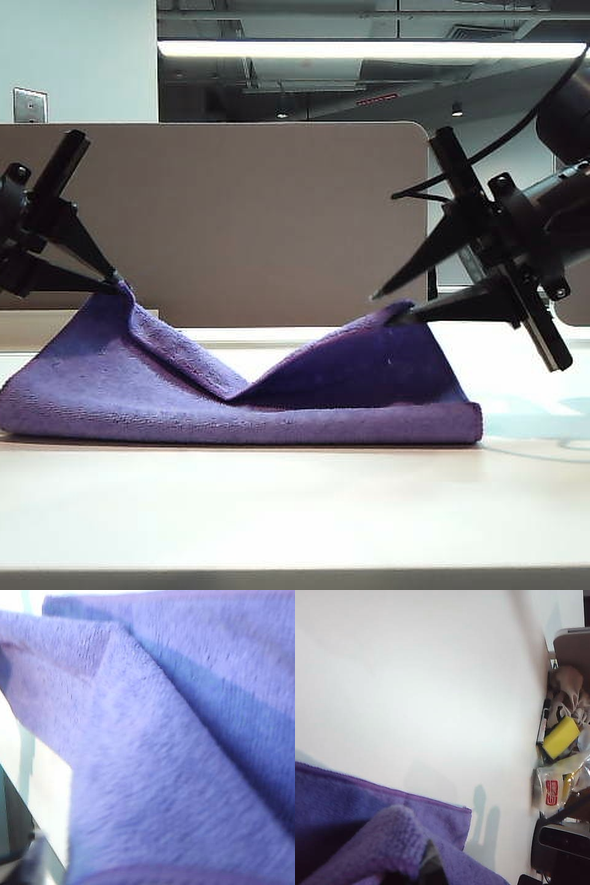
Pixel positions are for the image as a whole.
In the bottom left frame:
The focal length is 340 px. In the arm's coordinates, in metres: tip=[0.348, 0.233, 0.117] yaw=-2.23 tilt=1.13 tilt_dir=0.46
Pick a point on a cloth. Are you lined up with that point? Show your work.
Cloth: at (199, 750)
Going straight down, the gripper lands at: (174, 813)
Error right in the picture ≈ -0.013 m (measured parallel to the ground, though from here the point appears right of the landing spot)
Error up in the picture ≈ 0.015 m
Picture right, in the arm's axes = (cos(yaw), sin(yaw)) = (cos(-2.23), sin(-2.23)) = (-0.612, -0.790)
Picture up, in the arm's axes = (-sin(yaw), cos(yaw)) = (0.790, -0.612)
Move = error right · picture right + error up · picture up = -0.013 · (-0.612, -0.790) + 0.015 · (0.790, -0.612) = (0.020, 0.001) m
New position = tip + move = (0.348, 0.233) + (0.020, 0.001) = (0.368, 0.234) m
Distance to move = √(0.020² + 0.001²) = 0.02002 m
Lined up (within 0.02 m)? 0.02002 ≥ 0.02, so no
